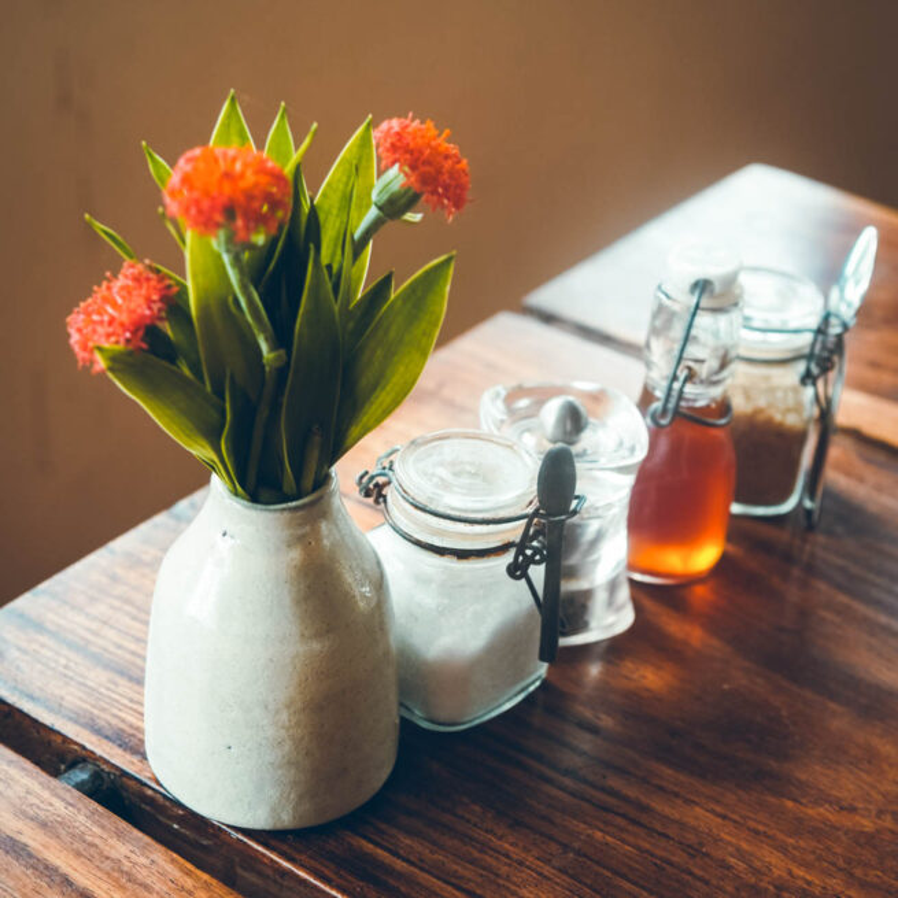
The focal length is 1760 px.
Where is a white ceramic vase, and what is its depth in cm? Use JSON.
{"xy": [272, 664], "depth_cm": 75.3}
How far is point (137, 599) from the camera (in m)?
0.928
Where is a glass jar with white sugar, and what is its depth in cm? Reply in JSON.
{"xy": [459, 576], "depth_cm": 82.7}
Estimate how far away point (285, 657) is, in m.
0.753
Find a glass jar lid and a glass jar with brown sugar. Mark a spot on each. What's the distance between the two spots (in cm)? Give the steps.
Glass jar lid: at (592, 433), depth ≈ 89.8 cm
Glass jar with brown sugar: at (773, 391), depth ≈ 100.9 cm
Gap in the image plane ≈ 11.6 cm
Depth gap = 100.9 − 89.8 = 11.1 cm
Straight-line distance = √(gap in the image plane² + depth gap²) = √(11.6² + 11.1²) = 16.1 cm
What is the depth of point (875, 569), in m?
1.004
